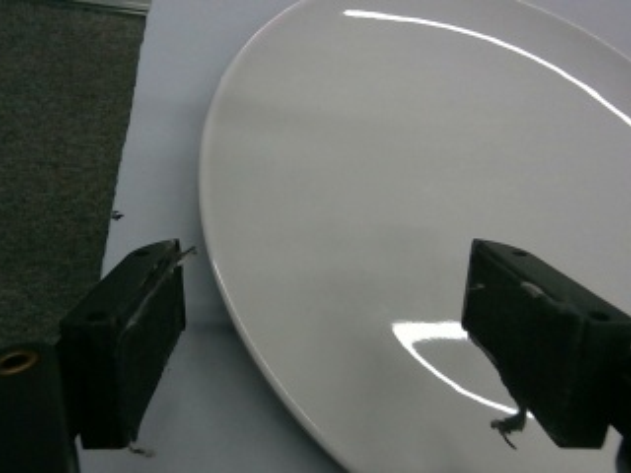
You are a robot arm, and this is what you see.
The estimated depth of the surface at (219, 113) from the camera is 13.8cm.
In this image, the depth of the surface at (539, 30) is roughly 20.7cm.
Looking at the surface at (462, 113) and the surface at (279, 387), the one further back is the surface at (462, 113).
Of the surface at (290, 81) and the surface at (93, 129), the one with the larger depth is the surface at (93, 129).
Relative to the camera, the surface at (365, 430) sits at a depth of 10.9cm.
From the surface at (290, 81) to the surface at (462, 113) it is 6.8cm.
